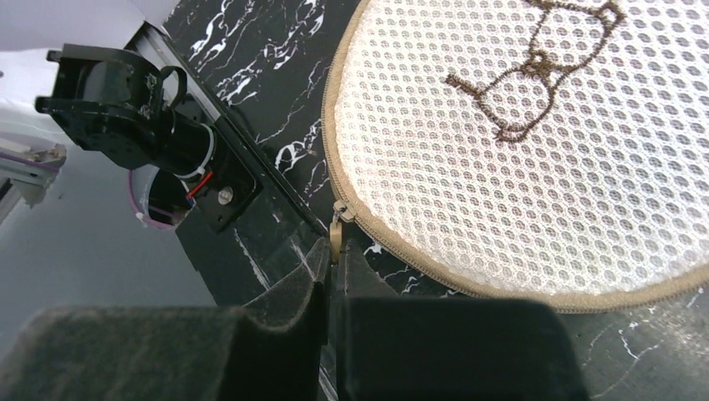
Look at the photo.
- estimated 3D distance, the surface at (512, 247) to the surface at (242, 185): 0.30 metres
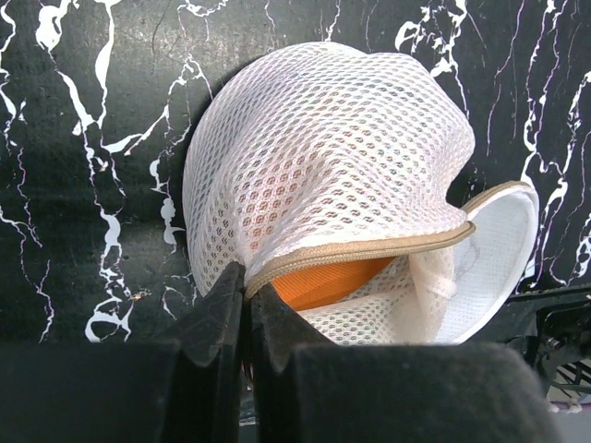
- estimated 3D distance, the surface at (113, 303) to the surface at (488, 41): 0.32 metres
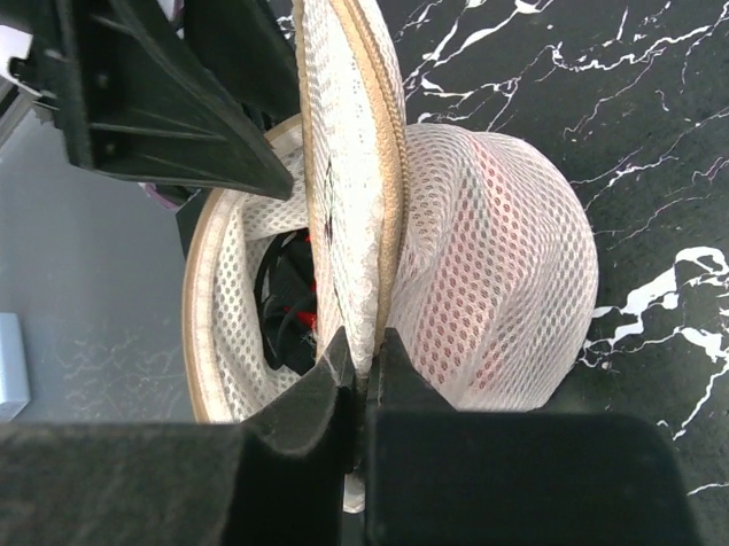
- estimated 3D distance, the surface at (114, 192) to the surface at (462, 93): 0.41 metres
